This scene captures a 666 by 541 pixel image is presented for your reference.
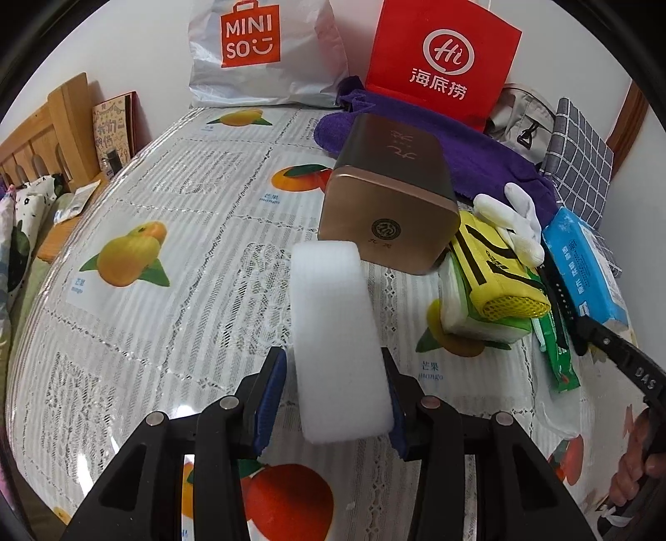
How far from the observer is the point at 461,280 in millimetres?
145

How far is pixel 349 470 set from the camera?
0.10 m

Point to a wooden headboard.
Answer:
(42, 137)

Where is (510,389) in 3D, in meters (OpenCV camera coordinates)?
(0.129, 0.071, 0.138)

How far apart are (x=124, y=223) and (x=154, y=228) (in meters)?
0.04

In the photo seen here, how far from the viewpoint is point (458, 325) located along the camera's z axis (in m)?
0.14

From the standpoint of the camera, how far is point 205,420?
0.207 ft

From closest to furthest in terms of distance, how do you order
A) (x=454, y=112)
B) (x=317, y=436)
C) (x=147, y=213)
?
(x=317, y=436) → (x=147, y=213) → (x=454, y=112)

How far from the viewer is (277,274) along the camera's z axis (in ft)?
0.52

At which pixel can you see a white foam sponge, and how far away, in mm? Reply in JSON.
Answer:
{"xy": [333, 333], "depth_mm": 87}

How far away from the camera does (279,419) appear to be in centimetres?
11.4

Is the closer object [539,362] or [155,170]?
[539,362]

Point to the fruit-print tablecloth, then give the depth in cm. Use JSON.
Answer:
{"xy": [166, 312], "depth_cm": 13.1}

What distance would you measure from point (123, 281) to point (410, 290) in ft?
0.66

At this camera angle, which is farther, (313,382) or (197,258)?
(197,258)

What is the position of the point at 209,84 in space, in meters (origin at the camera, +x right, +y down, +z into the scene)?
(-0.180, -0.310, 0.261)

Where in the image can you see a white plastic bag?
[258, 50]

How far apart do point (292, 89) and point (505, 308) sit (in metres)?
0.36

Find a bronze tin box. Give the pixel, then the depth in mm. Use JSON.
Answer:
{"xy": [386, 199], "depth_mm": 132}

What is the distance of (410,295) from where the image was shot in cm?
16.7

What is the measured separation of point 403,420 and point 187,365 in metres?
0.11

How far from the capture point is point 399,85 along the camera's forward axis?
30.2 centimetres
